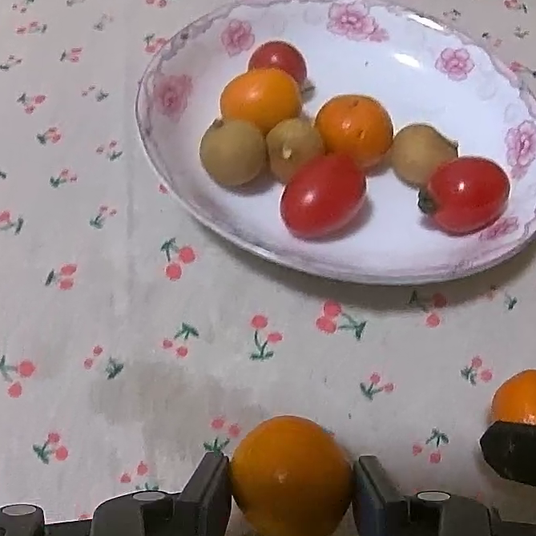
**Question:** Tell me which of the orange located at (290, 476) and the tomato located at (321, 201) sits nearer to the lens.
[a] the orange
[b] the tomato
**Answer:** [a] the orange

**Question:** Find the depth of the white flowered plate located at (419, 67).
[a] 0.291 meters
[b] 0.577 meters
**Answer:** [a] 0.291 meters

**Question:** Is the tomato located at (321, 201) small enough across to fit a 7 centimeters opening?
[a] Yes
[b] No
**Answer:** [a] Yes

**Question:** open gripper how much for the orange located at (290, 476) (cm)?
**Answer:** 2.9 centimeters

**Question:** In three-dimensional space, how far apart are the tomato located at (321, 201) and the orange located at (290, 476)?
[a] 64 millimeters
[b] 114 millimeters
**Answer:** [b] 114 millimeters

